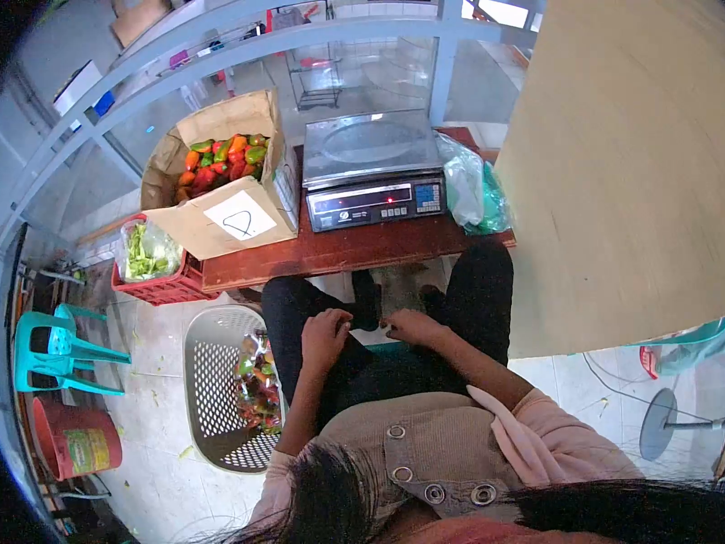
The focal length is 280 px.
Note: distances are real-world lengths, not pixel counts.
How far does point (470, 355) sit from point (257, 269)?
21.40 inches

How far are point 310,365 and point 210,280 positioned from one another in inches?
16.26

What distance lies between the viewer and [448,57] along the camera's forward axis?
56.4cm

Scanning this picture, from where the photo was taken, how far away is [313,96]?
3.235 metres

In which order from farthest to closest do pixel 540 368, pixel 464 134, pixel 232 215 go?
1. pixel 540 368
2. pixel 464 134
3. pixel 232 215

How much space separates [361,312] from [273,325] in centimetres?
43.7

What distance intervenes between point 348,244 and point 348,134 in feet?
0.965

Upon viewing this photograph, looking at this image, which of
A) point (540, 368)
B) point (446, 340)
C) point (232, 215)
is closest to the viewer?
point (446, 340)

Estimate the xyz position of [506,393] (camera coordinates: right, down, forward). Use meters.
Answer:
(0.221, 0.192, 0.362)

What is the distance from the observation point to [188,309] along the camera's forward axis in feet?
3.542

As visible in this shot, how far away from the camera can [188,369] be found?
0.643 meters

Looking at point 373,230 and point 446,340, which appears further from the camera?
point 373,230

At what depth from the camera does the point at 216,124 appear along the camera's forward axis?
2.104 feet

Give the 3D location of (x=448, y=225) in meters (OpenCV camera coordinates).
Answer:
(0.218, -0.119, 0.679)

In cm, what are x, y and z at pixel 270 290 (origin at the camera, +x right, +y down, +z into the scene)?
(-21.3, 4.4, 61.9)

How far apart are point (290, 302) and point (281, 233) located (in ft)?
0.558

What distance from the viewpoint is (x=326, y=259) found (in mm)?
687

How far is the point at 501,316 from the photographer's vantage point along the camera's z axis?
528mm

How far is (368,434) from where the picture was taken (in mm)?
272

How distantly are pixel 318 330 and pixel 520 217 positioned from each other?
1.828 ft

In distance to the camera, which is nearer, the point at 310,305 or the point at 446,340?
the point at 446,340

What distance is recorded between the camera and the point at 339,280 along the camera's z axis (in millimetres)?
1071

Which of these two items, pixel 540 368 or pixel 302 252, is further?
pixel 540 368
